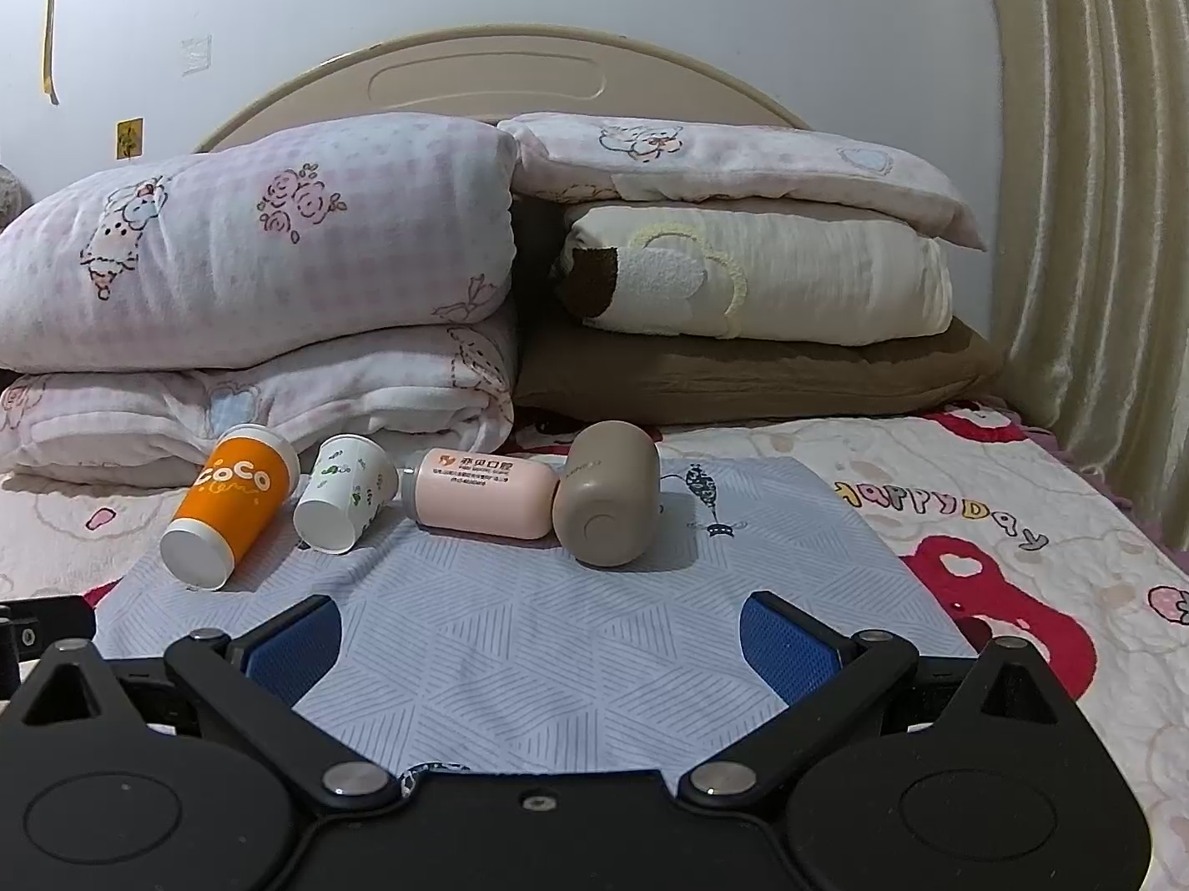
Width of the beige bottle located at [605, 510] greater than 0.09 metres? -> No.
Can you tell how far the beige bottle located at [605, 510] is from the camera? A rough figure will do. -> Roughly 41 centimetres from the viewpoint.
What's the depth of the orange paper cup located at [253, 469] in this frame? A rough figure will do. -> That's 46 centimetres.
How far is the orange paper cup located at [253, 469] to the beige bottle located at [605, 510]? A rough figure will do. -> Estimated: 28 centimetres.
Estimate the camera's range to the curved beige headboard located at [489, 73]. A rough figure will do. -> Roughly 90 centimetres.
